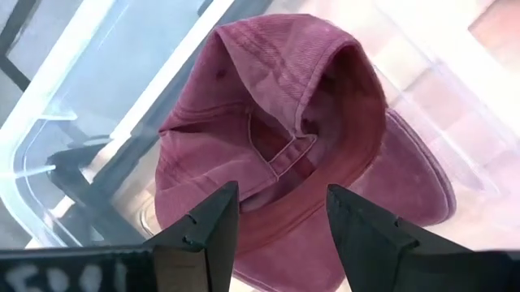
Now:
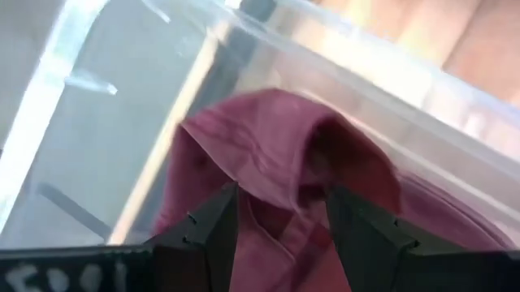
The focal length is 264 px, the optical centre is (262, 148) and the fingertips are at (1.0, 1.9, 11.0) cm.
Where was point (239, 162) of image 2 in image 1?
[260, 76]
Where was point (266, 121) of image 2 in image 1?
[296, 40]
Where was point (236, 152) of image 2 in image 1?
[259, 66]
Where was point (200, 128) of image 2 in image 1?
[233, 38]
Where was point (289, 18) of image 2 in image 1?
out of view
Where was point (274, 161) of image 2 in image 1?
[293, 77]
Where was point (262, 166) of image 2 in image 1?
[280, 81]
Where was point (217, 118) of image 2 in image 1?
[250, 31]
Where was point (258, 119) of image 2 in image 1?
[289, 38]
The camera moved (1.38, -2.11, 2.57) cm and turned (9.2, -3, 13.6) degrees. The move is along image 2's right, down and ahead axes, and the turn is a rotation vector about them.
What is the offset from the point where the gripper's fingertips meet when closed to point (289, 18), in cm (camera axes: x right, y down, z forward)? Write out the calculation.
Match in image 1: out of view, so can't triangulate
Depth ~ 24.2 cm
Right of the camera = (x - centre x) * depth / focal length = (289 - 262) * 24.2 / 264 = 2.5 cm
Down from the camera = (y - centre y) * depth / focal length = (18 - 148) * 24.2 / 264 = -11.9 cm
From the fingertips = (right, down, depth) - fingertips = (2.5, -11.9, 24.2) - (1.0, 1.9, 11.0) = (1.5, -13.8, 13.2) cm
Between the fingers? no
